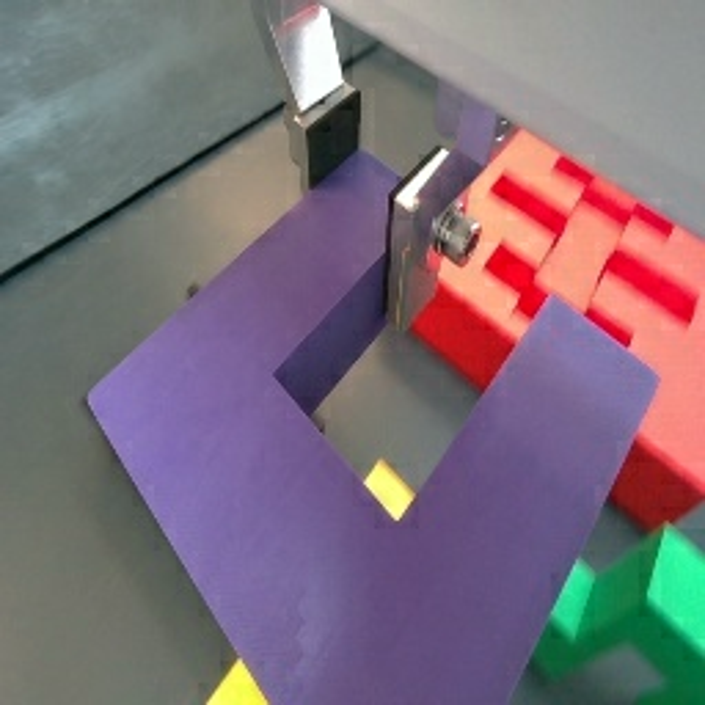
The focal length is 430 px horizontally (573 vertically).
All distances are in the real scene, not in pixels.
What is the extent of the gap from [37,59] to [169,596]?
34.4 centimetres

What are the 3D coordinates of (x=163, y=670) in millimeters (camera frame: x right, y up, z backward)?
(-96, -127, -226)

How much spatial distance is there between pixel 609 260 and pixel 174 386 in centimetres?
36.2

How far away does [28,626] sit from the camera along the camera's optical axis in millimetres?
230

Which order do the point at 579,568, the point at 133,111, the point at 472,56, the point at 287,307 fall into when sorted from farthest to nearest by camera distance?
the point at 133,111
the point at 579,568
the point at 287,307
the point at 472,56

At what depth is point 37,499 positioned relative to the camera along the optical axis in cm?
26.2

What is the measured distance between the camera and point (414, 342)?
34.7cm

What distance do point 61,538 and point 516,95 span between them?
0.959ft

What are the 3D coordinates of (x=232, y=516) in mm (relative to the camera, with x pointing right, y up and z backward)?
(-25, -28, -97)

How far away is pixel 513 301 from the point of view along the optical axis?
0.303 meters

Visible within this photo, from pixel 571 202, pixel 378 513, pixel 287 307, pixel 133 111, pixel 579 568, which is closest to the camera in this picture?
pixel 378 513

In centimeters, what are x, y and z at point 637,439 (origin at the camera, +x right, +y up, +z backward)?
(17.7, -4.0, -25.8)

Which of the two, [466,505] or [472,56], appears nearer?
[472,56]

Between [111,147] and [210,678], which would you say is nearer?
[210,678]

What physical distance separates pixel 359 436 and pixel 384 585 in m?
0.213

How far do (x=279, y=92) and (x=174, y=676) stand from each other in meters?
0.439

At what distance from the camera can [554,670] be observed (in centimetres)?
23.1

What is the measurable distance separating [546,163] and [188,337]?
0.375m

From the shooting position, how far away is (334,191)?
5.78 inches

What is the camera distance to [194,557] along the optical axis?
9.3cm

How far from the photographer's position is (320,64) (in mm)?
135

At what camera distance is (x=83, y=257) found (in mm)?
360
